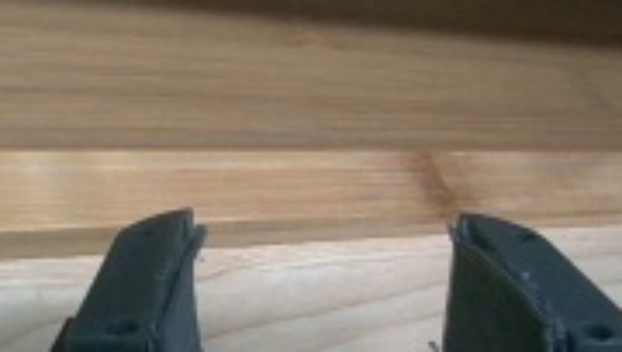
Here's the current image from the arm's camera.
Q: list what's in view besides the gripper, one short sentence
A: Only wooden surfaces with visible grain are in view, including a narrow strip with a darker mark on it.
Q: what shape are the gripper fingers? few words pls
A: Tapered, wedge-like
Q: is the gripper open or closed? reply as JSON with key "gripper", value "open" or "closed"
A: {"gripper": "open"}
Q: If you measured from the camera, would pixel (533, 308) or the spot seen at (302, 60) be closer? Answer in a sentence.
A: Pixel (533, 308) is nearer the lens.
